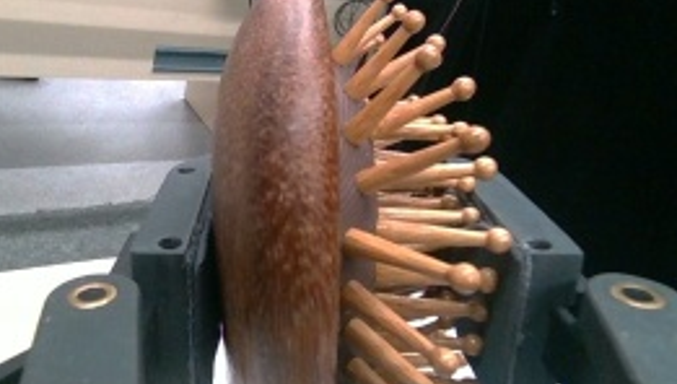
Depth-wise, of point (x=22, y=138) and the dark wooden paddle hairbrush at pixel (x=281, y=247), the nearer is the dark wooden paddle hairbrush at pixel (x=281, y=247).
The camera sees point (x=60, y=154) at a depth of 5.0 feet.
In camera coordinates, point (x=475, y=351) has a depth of 0.3 feet.
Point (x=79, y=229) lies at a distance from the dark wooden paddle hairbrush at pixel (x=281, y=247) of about 4.6 feet.
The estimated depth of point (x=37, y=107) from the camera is 5.6 feet.
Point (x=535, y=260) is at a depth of 0.3 feet.
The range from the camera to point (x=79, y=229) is 4.3 feet.
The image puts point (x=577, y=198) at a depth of 4.3 feet.
